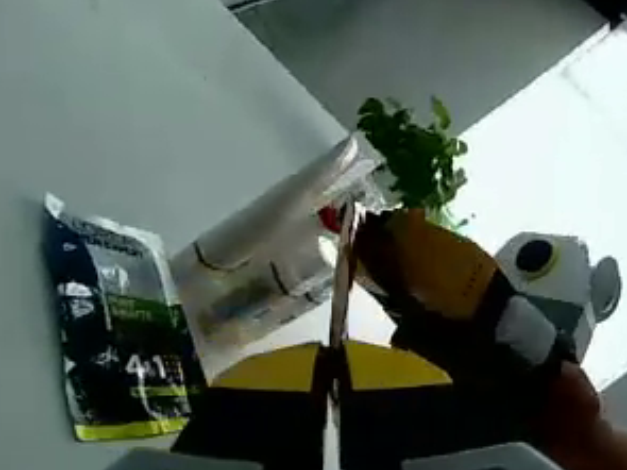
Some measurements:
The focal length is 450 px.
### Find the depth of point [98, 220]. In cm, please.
approximately 30.7cm

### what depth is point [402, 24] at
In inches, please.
approximately 114.2in

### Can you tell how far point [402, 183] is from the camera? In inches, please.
approximately 44.2in

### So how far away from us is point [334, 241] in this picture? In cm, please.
approximately 37.0cm

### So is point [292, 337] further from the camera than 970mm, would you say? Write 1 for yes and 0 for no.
0

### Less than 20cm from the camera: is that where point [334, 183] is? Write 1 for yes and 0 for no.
0

